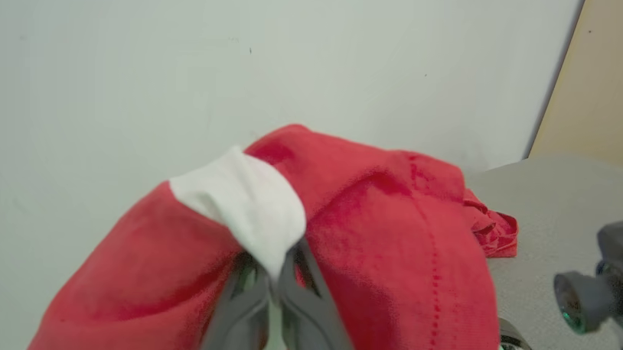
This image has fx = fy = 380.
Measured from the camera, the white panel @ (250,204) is 9.5 cm away.
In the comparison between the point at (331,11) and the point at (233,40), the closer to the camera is the point at (233,40).
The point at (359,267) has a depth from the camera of 10.0 cm.
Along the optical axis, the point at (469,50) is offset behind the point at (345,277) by 106.1 cm.
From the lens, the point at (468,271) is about 10.4 cm away.
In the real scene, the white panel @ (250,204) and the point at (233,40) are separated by 64.0 cm, point to point.
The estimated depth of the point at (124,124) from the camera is 58.7 cm.
